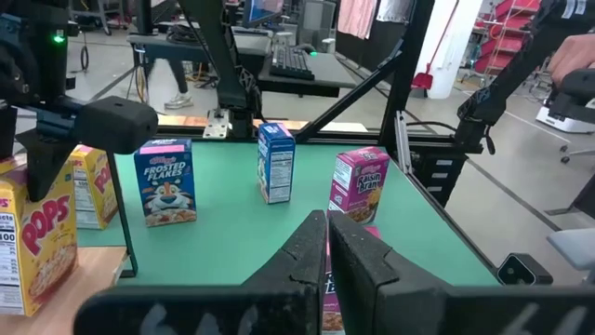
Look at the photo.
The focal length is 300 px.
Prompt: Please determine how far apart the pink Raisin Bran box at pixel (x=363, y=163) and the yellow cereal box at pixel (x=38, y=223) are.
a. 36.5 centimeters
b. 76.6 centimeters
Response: a

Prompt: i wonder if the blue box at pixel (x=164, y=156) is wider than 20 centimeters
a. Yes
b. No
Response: b

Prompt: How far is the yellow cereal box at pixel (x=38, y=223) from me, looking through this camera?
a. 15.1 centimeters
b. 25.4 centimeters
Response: b

